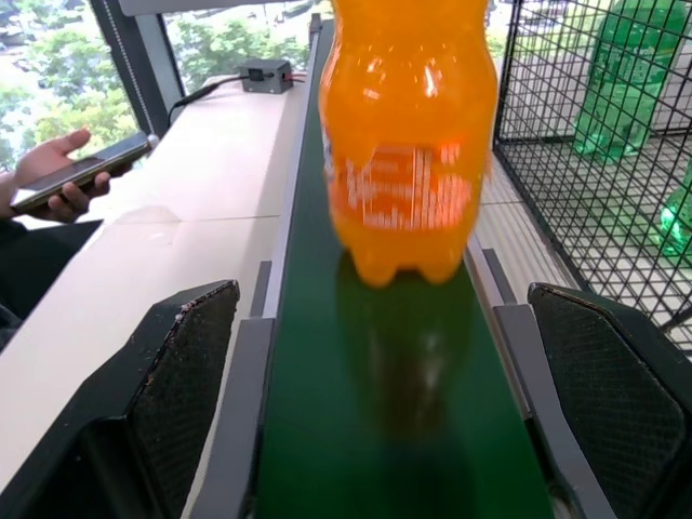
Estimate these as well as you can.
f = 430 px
[INFO] farther target (the surface at (568, 254), the surface at (25, 383)): The surface at (568, 254)
[INFO] depth of the surface at (180, 501): 0.066 m
[INFO] distance from the surface at (358, 88) to the surface at (466, 190): 0.054 m
[INFO] measured depth of the surface at (466, 190): 0.159 m
[INFO] camera range to the surface at (533, 204): 0.338 m
[INFO] the surface at (568, 254) / the surface at (180, 501) distance: 0.290 m
[INFO] farther one between the surface at (358, 88) and the surface at (134, 211): The surface at (134, 211)
[INFO] measured distance the surface at (25, 383) to the surface at (533, 204): 0.366 m
